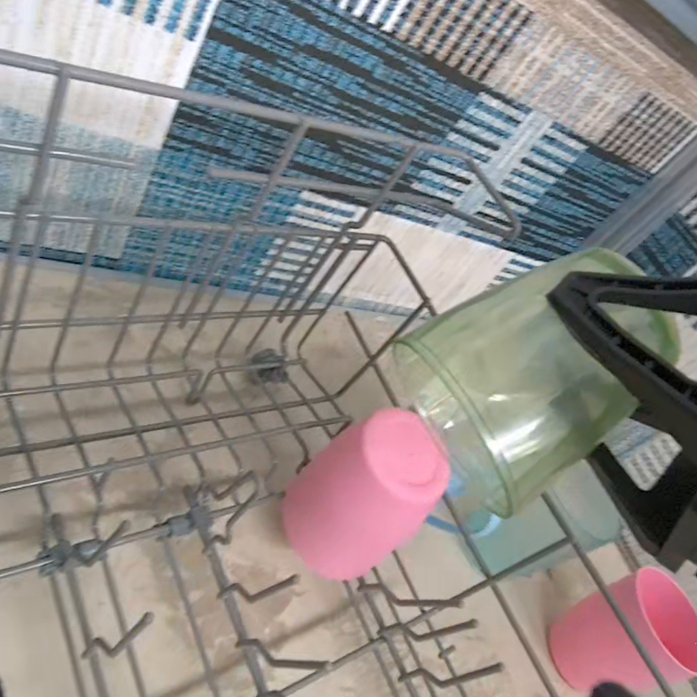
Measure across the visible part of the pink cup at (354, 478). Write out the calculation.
Actual size ≈ 7.0 cm
Edge pixels: (328, 444), (403, 543)
Size in the image = √((403 − 328)² + (543 − 444)²) = 124 px
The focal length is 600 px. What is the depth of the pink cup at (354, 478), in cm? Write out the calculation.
Distance from the camera = focal length × actual size ÷ size in the image = 600 × 7.0 ÷ 124 = 33.9 cm
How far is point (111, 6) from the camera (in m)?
0.387
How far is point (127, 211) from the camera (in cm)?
51.2
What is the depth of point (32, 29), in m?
0.382
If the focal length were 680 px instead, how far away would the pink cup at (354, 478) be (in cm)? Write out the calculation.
Distance from the camera = focal length × actual size ÷ size in the image = 680 × 7.0 ÷ 124 = 38.4 cm
